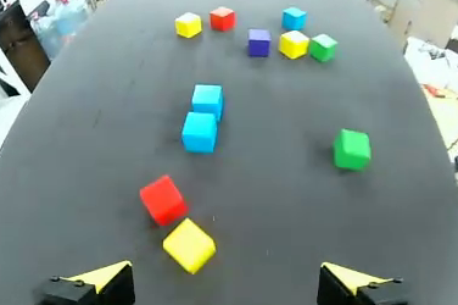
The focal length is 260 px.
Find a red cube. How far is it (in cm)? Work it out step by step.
Pixel: (166, 204)
Edge pixels: (152, 181), (174, 220)
Size in the image = √((174 − 152)² + (220 − 181)²) = 45 px
True size ≈ 4.1 cm
Distance from the camera = focal length × true size ÷ size in the image = 260 × 4.1 ÷ 45 = 23.7 cm
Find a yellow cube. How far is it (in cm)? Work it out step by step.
Pixel: (186, 243)
Edge pixels: (174, 230), (205, 261)
Size in the image = √((205 − 174)² + (261 − 230)²) = 44 px
True size ≈ 3.7 cm
Distance from the camera = focal length × true size ÷ size in the image = 260 × 3.7 ÷ 44 = 21.9 cm
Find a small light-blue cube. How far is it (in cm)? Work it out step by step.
Pixel: (197, 136)
Edge pixels: (199, 112), (199, 151)
Size in the image = 151 − 112 = 39 px
True size ≈ 4.1 cm
Distance from the camera = focal length × true size ÷ size in the image = 260 × 4.1 ÷ 39 = 27.3 cm
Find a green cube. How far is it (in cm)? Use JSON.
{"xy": [352, 145], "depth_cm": 24.4}
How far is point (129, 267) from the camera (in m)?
0.100
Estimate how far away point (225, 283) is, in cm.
21.4
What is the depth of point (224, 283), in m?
0.214
